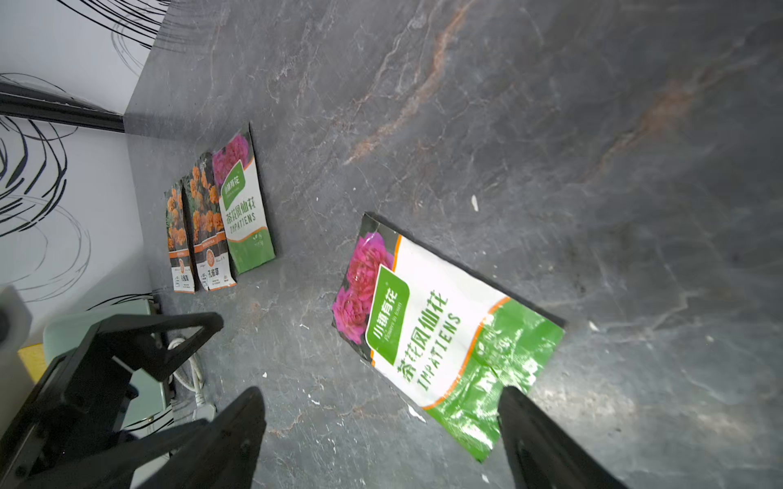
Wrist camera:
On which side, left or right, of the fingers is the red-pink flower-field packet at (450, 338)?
right
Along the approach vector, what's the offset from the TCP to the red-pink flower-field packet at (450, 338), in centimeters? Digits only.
7.2
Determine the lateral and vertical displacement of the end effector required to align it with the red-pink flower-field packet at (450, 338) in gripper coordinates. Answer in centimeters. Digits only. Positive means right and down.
4.2, 4.4
